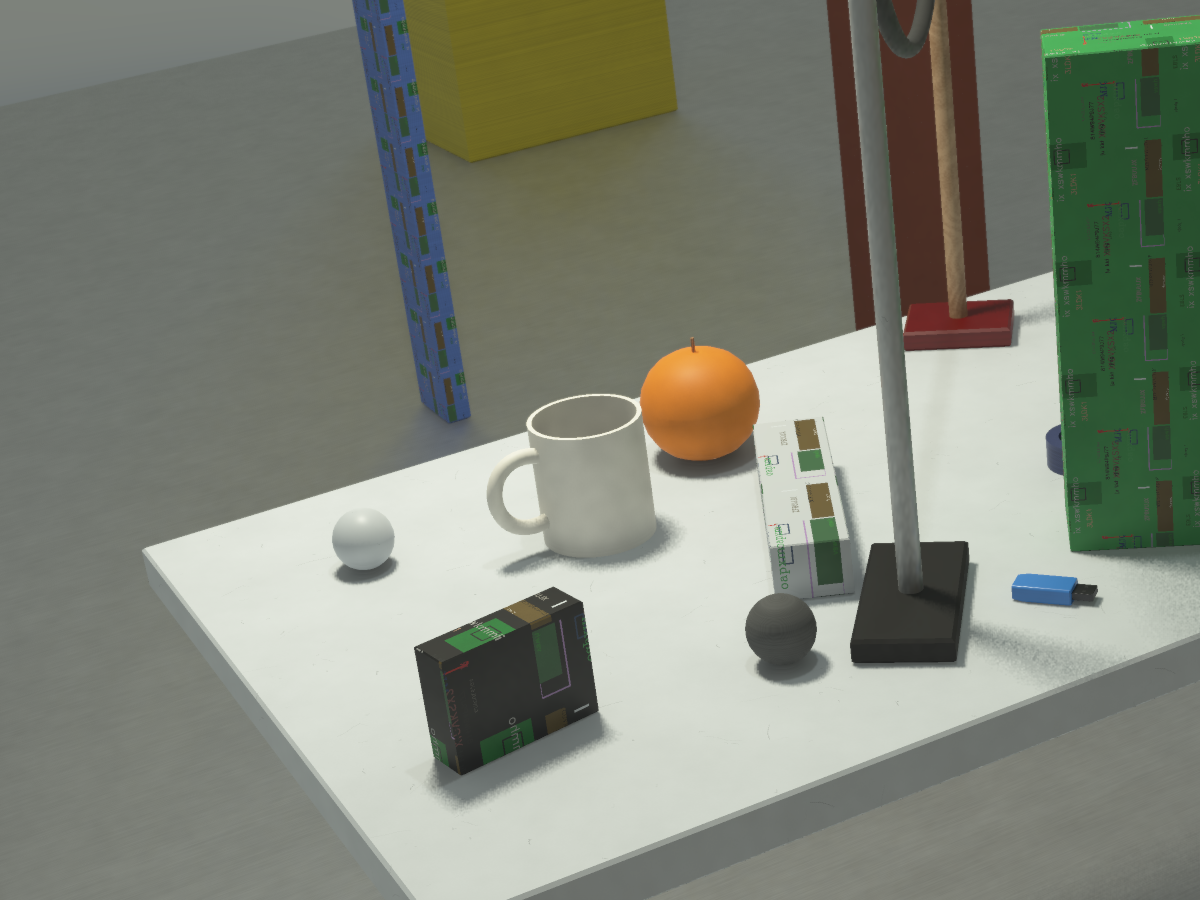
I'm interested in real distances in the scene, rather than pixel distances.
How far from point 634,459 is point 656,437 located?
11.1cm

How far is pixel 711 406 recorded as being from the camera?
1.487m

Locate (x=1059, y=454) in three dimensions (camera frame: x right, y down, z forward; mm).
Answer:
(292, 3, 1432)

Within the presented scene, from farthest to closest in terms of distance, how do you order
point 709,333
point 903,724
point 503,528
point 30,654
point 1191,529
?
point 709,333 → point 30,654 → point 503,528 → point 1191,529 → point 903,724

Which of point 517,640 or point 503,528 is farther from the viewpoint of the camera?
point 503,528

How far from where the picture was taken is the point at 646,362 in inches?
133.56

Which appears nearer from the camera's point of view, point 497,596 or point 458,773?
point 458,773

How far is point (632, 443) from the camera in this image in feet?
4.591

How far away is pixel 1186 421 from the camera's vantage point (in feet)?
4.247

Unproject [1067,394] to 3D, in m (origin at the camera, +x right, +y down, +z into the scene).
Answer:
(0.269, -0.032, 1.298)

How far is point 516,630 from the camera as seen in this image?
1189 mm

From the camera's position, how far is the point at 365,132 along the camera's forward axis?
15.986ft

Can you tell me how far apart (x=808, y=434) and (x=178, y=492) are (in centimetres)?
185.5

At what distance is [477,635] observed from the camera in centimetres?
118.8

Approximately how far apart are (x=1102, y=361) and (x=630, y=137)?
3334mm

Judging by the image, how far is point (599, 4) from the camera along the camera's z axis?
179.17 inches

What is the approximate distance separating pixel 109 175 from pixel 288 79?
2.461 feet
